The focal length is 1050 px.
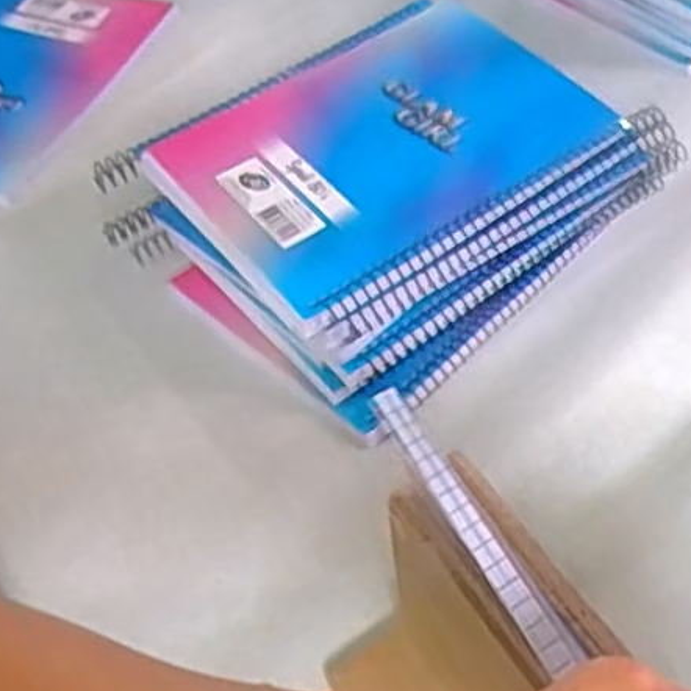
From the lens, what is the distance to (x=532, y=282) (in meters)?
0.533

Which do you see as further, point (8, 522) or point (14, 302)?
point (14, 302)

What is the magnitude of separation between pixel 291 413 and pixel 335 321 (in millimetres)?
64

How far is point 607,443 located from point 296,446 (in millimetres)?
144

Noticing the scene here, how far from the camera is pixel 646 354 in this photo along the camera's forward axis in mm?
499

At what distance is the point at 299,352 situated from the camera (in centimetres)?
50.1

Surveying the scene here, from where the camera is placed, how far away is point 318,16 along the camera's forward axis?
28.45 inches

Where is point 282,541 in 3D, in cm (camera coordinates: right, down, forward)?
(-2.7, 8.5, 47.0)

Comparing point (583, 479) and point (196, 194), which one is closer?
point (583, 479)

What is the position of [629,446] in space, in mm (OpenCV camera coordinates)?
(128, 45, 467)

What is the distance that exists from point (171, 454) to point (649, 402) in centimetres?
22.5

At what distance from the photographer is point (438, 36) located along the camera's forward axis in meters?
0.570

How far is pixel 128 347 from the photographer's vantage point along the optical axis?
548 mm

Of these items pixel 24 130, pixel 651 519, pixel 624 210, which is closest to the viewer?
pixel 651 519

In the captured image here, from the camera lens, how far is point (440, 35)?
56.9 cm

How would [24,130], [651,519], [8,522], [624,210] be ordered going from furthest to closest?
[24,130], [624,210], [8,522], [651,519]

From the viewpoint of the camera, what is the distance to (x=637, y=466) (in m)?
0.461

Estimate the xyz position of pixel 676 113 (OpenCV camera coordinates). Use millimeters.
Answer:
(199, -139, 609)

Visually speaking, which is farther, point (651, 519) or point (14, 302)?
point (14, 302)

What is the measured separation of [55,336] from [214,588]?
17.9 centimetres

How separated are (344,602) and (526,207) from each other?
203mm

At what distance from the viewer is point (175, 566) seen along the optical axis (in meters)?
0.469

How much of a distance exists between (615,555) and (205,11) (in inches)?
18.21
